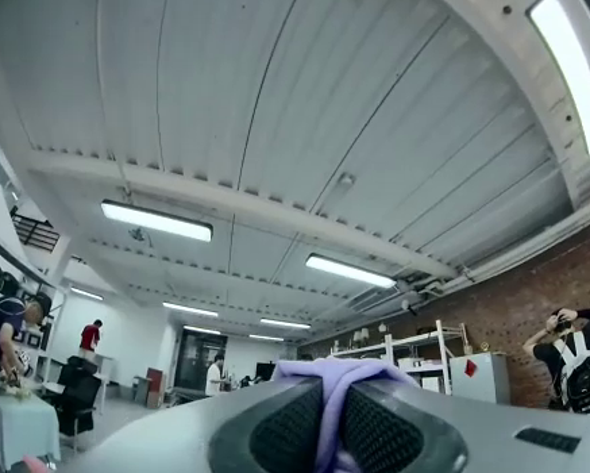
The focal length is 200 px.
The camera depth at the surface at <192, 108> is 4.4 ft.
The surface at <405, 360> appears at a camera distance of 7.5 ft.
The range from the camera to the surface at <485, 353> is 4.2 ft.
Looking at the surface at <245, 183> and the surface at <335, 107>, the one further back is the surface at <245, 183>.
The camera is separated from the surface at <159, 225> by 5.9 ft.
The surface at <485, 353> and the surface at <405, 360> sit about 4.0 ft from each other.
